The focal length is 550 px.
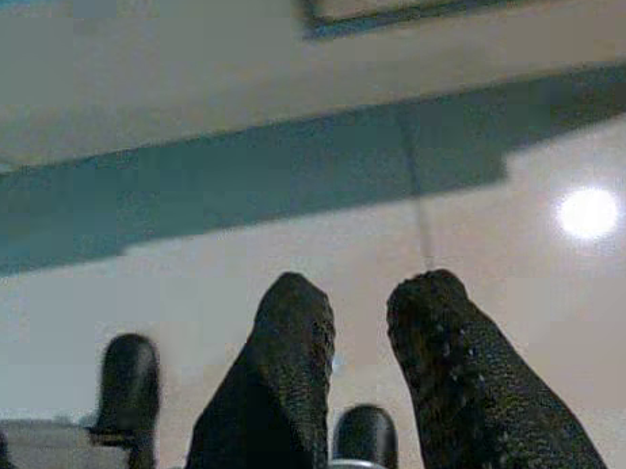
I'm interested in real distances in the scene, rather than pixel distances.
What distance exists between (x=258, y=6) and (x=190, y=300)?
38.7 centimetres

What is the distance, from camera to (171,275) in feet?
2.23

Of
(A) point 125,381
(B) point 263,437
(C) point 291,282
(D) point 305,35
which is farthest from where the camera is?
(A) point 125,381

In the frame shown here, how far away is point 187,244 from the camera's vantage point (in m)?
0.68

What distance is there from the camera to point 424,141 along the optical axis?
2.186 feet

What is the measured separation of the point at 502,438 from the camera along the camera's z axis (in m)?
0.06

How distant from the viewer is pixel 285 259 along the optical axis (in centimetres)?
66.7

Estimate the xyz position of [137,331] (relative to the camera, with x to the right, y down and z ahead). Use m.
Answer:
(-0.214, 0.119, 0.675)

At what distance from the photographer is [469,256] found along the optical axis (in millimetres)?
647

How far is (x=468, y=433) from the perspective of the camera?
65 mm

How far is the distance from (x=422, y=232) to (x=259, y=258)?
0.652 ft

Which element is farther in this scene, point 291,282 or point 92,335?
point 92,335

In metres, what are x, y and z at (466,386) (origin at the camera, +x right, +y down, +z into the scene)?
(0.020, 0.019, 0.069)

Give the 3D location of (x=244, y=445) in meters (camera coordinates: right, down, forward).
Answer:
(-0.008, 0.024, 0.062)

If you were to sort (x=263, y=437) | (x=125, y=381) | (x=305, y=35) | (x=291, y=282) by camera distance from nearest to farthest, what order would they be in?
(x=263, y=437), (x=291, y=282), (x=305, y=35), (x=125, y=381)

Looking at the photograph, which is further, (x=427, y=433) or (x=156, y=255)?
(x=156, y=255)

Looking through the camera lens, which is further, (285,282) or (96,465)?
(96,465)

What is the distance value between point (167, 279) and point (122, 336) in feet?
0.28

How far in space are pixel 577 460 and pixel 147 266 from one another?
2.189ft

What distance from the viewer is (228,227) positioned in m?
0.68

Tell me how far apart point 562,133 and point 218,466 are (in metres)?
0.67

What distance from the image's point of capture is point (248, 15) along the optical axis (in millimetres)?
397

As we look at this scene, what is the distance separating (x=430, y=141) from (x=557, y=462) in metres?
0.63
